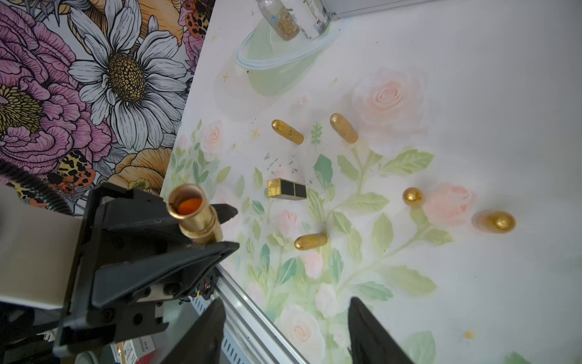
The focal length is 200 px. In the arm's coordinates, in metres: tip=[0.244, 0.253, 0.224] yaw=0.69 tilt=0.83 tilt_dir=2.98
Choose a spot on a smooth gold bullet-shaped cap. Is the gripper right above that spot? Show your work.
Smooth gold bullet-shaped cap: pixel (279, 125)
Going straight down, the gripper lands at: (382, 249)
Error right in the image: about -0.120 m
Error up in the image: about 0.165 m
Image right, in the arm's axes = (cos(yaw), sin(yaw)) = (cos(0.69), sin(0.69)) = (0.771, 0.637)
Image up, in the arm's axes = (-sin(yaw), cos(yaw)) = (-0.637, 0.771)
Move = error right * image right + error up * image up = -0.120 * (0.771, 0.637) + 0.165 * (-0.637, 0.771) = (-0.198, 0.051) m
Target = tip + move = (0.244, 0.253) + (-0.198, 0.051) = (0.046, 0.304) m
Length of the move = sqrt((-0.198)^2 + 0.051^2) = 0.204 m
Lined up (within 0.02 m)? 0.204 >= 0.02, so no
